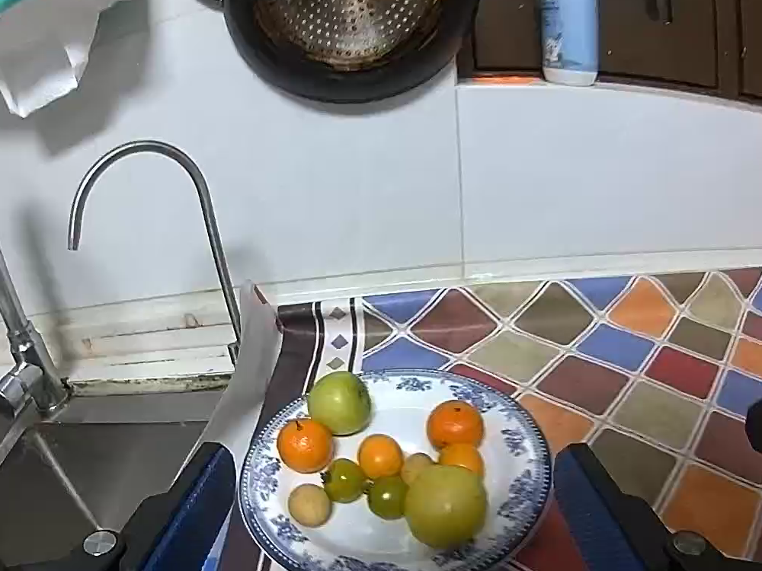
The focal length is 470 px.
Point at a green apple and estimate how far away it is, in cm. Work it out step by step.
Pixel: (339, 402)
Edge pixels: (316, 381), (368, 424)
Size in pixels = √((368 - 316)² + (424 - 381)²) = 67 px
Physical size ≈ 5.1 cm
Distance = focal length · physical size / size in pixels = 470 · 5.1 / 67 = 35.8 cm
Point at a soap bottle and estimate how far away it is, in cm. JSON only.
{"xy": [569, 8], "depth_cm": 36.4}
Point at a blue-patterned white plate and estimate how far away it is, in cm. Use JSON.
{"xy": [522, 454], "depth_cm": 31.6}
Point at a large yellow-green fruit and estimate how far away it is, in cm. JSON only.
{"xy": [446, 505], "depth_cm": 24.9}
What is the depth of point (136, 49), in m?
0.35
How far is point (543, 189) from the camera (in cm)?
45.3
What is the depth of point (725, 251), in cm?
49.1
